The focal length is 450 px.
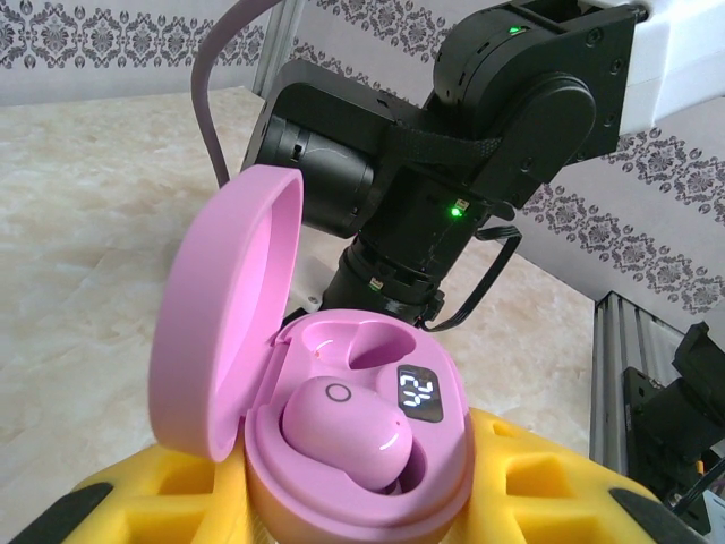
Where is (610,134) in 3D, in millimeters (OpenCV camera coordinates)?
(113, -63, 196)

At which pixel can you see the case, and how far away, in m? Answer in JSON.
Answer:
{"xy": [453, 475], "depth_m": 0.070}

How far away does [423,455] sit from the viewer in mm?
72

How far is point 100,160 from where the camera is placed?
1.569 feet

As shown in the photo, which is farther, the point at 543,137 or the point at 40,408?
the point at 40,408

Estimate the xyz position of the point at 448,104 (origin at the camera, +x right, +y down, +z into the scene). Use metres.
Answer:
(0.045, -0.083, 0.216)

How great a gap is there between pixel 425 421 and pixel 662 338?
0.745m

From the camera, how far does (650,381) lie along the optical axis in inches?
21.28

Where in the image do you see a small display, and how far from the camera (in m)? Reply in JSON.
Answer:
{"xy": [418, 396], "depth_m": 0.084}

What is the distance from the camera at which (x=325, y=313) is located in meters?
0.105

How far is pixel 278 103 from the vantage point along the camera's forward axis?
0.600ft

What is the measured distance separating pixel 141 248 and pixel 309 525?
0.391 meters

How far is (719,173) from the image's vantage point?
1.995 ft

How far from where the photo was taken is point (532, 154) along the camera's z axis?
0.186m

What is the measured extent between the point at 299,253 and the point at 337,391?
1.370 feet

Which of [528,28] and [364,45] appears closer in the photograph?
[528,28]

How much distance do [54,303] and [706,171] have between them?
78.4 cm

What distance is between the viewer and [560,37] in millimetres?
168

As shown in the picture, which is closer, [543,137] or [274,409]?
[274,409]
